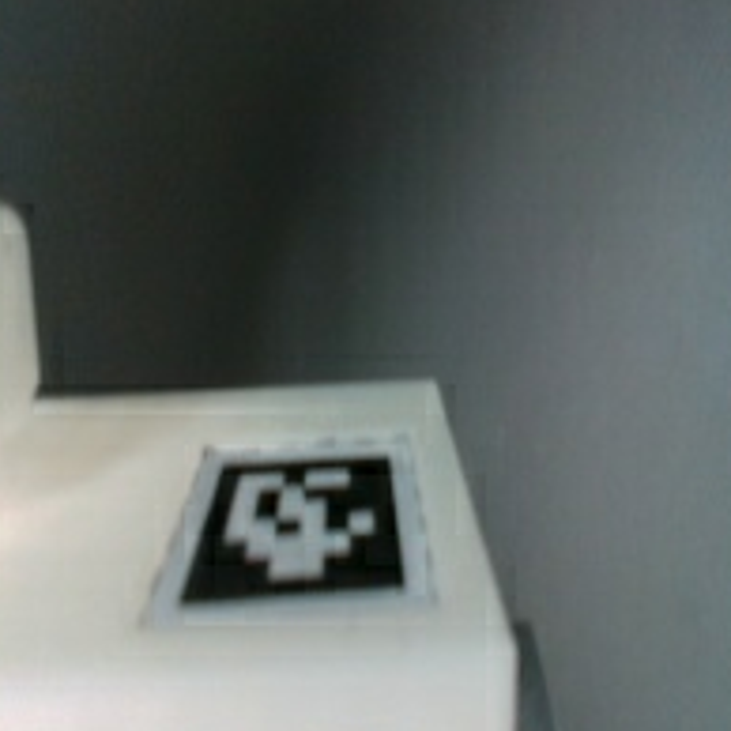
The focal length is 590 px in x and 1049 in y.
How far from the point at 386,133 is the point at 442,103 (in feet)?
0.042

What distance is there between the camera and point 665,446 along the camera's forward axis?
0.148 m

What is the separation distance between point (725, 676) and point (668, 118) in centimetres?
8.8

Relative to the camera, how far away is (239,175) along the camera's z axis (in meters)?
0.128

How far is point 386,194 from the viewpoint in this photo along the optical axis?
132mm

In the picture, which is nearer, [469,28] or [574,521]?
[469,28]

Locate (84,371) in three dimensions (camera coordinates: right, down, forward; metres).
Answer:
(-0.063, 0.001, 0.135)

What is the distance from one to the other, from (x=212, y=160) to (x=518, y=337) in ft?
0.239

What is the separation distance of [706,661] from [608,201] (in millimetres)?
78

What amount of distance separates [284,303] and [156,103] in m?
0.036

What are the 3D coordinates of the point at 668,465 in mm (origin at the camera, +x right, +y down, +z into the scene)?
(76, 14, 149)

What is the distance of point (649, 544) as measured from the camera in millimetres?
152

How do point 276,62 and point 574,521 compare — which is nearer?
point 276,62

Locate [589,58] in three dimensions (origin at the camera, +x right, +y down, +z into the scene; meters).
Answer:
(0.049, -0.038, 0.130)

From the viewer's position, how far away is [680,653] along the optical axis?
0.521 ft

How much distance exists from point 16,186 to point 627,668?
6.34 inches

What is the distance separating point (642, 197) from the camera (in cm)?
13.6

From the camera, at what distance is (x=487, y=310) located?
138mm

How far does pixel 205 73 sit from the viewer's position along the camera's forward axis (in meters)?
0.124

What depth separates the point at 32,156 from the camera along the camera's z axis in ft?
0.413
